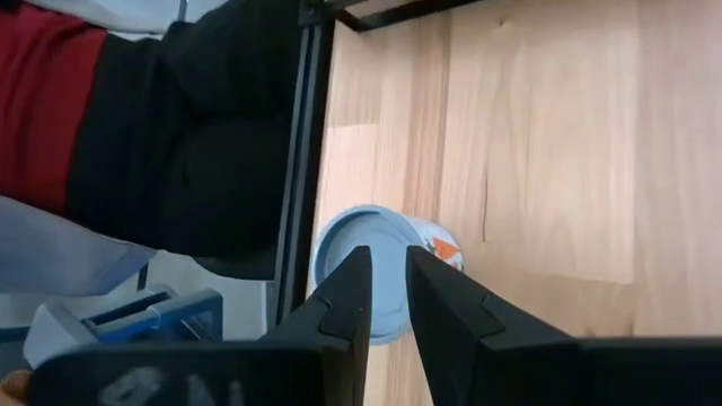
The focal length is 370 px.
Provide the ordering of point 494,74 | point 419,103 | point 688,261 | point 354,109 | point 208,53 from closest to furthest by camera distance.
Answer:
1. point 688,261
2. point 494,74
3. point 419,103
4. point 354,109
5. point 208,53

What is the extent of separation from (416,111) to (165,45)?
0.439 metres

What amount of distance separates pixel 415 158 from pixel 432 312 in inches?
6.26

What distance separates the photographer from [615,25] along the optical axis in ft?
0.592

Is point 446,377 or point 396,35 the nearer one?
point 446,377

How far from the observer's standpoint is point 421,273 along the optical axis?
0.283 feet

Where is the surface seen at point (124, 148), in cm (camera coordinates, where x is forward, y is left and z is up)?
(47.8, 31.0, 7.3)

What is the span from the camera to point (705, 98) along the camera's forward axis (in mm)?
158

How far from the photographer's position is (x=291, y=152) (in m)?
0.284

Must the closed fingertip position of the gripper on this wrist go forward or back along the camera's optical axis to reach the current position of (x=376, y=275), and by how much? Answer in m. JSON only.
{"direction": "forward", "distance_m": 0.058}

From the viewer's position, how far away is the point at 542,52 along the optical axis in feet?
0.648

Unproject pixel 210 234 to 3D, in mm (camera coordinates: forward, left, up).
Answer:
(516, 211, -43)

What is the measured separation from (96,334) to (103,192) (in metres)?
0.242

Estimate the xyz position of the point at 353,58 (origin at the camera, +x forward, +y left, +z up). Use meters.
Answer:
(0.268, 0.005, 0.106)

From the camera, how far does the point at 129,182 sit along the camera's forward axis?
0.490 meters

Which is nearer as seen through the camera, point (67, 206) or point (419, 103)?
point (419, 103)

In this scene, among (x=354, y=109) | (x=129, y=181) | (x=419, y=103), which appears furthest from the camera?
(x=129, y=181)

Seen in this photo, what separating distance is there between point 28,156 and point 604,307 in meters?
0.607

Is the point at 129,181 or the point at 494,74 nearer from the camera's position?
the point at 494,74

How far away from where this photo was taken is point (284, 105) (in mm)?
448

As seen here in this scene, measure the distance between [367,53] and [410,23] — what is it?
1.41 inches

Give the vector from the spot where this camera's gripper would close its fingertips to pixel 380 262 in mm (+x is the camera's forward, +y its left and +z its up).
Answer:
(58, 1, -8)

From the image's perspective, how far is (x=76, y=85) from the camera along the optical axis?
0.465 m

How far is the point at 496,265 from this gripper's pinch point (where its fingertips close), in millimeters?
107

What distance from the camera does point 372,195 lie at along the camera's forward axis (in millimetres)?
243

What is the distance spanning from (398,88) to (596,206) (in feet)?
0.447

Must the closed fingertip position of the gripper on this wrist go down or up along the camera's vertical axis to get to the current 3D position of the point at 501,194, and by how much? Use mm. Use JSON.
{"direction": "up", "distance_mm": 23}
